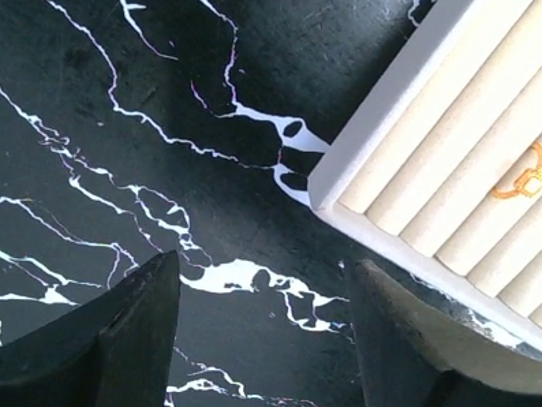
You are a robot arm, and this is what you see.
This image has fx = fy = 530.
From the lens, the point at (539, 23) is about 16 centimetres away.
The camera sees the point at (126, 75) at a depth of 18 centimetres.
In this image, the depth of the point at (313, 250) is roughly 20 centimetres.
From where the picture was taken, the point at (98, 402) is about 8 centimetres away.
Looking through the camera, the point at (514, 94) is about 16 centimetres away.
